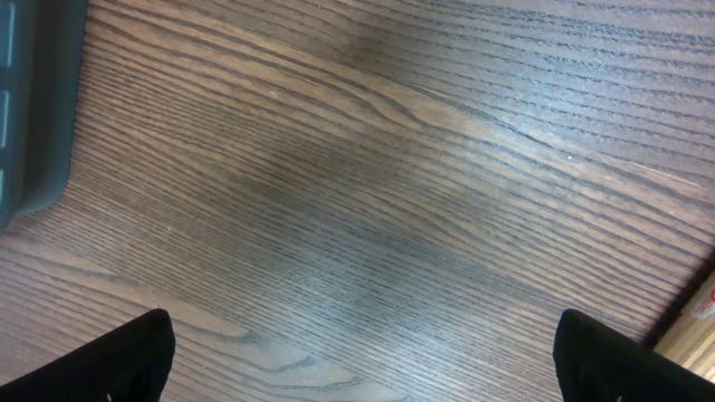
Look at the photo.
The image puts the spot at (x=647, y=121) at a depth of 0.159 m.
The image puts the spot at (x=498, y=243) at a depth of 0.182 m.
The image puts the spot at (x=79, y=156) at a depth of 0.209 m.
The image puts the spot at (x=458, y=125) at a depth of 0.172 m.
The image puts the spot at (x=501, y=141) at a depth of 0.171 m.
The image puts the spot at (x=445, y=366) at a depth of 0.202 m.
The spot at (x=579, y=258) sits 0.177 m from the camera.
